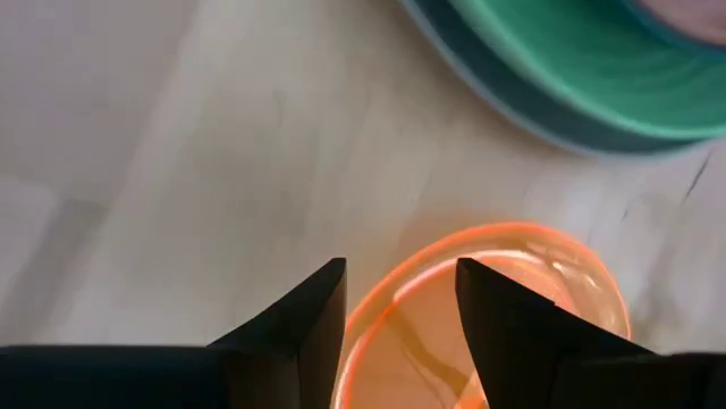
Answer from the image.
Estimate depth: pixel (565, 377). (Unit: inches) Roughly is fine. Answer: 2
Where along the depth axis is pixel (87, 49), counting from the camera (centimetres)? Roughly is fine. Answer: 11
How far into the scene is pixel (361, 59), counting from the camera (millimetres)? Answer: 132
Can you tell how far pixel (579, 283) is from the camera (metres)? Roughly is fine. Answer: 0.18
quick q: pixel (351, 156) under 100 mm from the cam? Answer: no
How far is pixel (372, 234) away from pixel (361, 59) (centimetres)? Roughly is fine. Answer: 6
